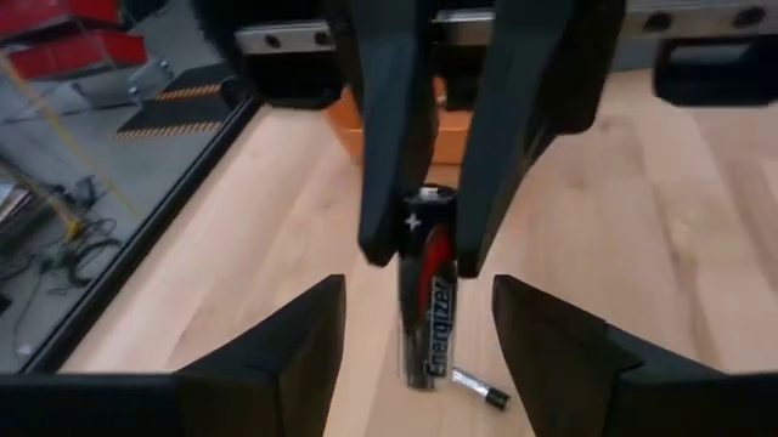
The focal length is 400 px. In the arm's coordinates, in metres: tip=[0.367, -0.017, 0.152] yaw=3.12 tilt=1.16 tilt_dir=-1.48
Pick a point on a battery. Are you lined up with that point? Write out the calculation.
Battery: pixel (427, 298)
Spot straight below the gripper: (428, 291)
Offset right in the image ≈ 0.001 m
Offset up in the image ≈ -0.010 m
Image right, in the arm's axes = (cos(yaw), sin(yaw)) = (cos(3.12), sin(3.12)) = (-1.000, 0.022)
Image up, in the arm's axes = (-sin(yaw), cos(yaw)) = (-0.022, -1.000)
Move = offset right × image right + offset up × image up = 0.001 × (-1.000, 0.022) + (-0.010) × (-0.022, -1.000) = (-0.001, 0.010) m
Goal = tip + move = (0.367, -0.017) + (-0.001, 0.010) = (0.366, -0.007) m
Length of the move = √((-0.001)² + 0.010²) = 0.010 m
Lined up (within 0.02 m)? 0.010 < 0.02, so yes
